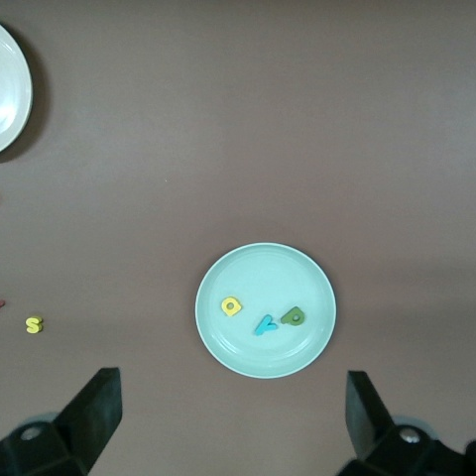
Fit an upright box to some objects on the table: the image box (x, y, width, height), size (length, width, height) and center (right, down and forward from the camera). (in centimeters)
turquoise plate: [195, 243, 141, 136]; [19.4, 19.1, 1.9]; [3.9, 10.4, 55.1] cm

